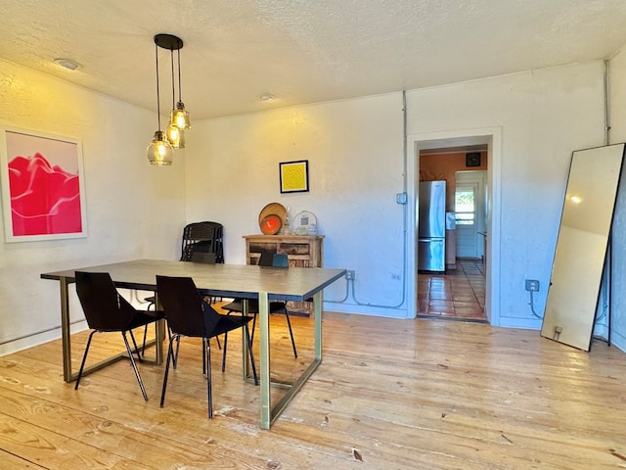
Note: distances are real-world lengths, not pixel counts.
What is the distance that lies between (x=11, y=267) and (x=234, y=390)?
2.42 m

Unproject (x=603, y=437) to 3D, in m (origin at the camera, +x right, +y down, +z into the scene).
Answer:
(1.54, 1.07, 1.83)

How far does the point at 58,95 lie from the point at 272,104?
2.22m

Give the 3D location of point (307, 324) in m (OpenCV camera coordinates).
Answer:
(-0.06, 1.00, 3.84)

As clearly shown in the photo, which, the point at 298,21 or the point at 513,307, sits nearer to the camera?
the point at 298,21

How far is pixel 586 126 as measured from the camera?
3.32 m

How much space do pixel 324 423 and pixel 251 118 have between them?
12.7 ft

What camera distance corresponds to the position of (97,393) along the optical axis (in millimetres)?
2367

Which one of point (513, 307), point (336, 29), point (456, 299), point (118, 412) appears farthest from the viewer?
point (456, 299)

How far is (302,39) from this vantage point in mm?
2707

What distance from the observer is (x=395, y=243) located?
406 centimetres

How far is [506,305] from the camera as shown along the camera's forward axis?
3.68 metres

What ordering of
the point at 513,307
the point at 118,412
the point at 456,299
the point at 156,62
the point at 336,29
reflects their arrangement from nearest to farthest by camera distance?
the point at 118,412, the point at 336,29, the point at 156,62, the point at 513,307, the point at 456,299

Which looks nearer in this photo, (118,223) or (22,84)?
(22,84)

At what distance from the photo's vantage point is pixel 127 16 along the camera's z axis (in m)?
2.35

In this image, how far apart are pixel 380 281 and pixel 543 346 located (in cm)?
170

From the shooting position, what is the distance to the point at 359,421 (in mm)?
2012

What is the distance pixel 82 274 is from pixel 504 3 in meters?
3.28

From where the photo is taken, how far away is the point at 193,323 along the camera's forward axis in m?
2.11

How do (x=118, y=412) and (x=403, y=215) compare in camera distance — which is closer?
(x=118, y=412)

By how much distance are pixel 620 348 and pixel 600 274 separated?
2.13 feet

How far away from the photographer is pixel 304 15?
7.79ft

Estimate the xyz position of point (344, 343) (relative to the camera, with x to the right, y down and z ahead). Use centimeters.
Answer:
(30, 102, 326)
